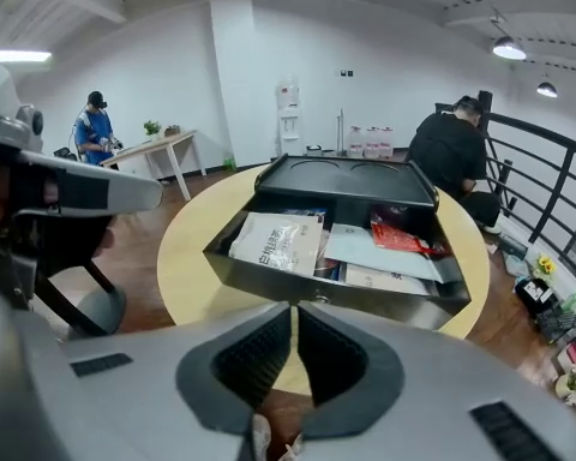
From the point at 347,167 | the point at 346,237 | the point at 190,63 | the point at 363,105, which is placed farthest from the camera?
the point at 363,105

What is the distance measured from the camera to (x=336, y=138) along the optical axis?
8.652 ft

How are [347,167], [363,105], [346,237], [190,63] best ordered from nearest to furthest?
[346,237] → [347,167] → [190,63] → [363,105]

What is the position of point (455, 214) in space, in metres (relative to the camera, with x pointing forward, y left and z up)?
(0.255, -0.301, 0.023)

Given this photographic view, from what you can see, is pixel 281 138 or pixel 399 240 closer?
pixel 399 240

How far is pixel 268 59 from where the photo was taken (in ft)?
6.048

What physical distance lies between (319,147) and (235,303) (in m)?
2.626

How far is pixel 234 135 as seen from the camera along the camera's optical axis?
7.550 ft

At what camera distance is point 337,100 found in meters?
2.286

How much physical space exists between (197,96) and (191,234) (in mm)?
2787

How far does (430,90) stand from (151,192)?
4.143m

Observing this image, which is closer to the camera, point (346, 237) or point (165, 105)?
point (346, 237)

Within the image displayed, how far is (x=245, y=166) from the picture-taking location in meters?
2.607

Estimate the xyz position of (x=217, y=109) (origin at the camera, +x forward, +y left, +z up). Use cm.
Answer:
(217.9, 102.5, 172.1)

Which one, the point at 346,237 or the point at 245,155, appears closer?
the point at 346,237

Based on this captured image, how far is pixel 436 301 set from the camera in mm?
108

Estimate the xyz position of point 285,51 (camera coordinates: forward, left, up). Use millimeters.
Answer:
(1796, 47, 2443)

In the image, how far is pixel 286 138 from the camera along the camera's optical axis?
2350 millimetres

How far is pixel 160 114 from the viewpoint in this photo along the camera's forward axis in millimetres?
2025

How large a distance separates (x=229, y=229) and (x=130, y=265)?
1612 mm

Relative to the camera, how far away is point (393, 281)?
0.504ft

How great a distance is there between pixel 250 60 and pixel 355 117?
178.7 cm

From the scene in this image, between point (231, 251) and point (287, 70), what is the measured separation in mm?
2860
